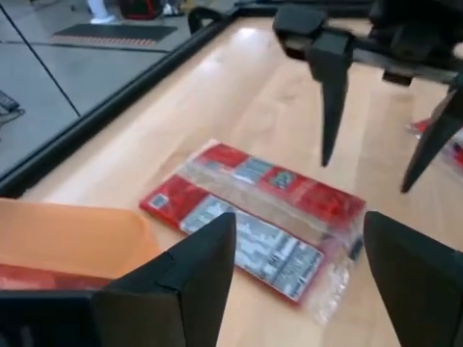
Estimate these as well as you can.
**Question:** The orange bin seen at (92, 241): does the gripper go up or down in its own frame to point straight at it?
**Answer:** down

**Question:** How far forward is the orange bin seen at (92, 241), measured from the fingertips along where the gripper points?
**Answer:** approx. 0.072 meters

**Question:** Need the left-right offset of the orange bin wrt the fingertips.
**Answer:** left 0.125 meters

